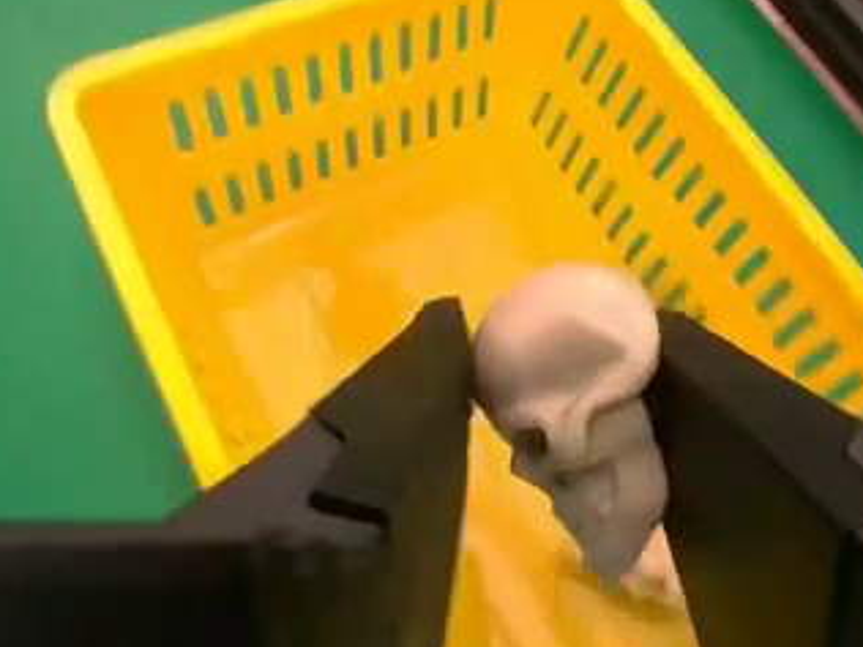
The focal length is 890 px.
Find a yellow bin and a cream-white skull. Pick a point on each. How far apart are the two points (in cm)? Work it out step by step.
Yellow bin: pixel (451, 124), depth ≈ 21.9 cm
Cream-white skull: pixel (566, 342), depth ≈ 9.1 cm
Difference in the image plane ≈ 3.6 cm
Depth difference = 21.9 - 9.1 = 12.8 cm
Straight-line distance = √(difference in the image plane² + depth difference²) = √(3.6² + 12.8²) = 13.3 cm
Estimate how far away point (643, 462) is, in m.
0.094
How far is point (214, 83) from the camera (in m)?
0.170
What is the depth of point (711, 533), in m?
0.080
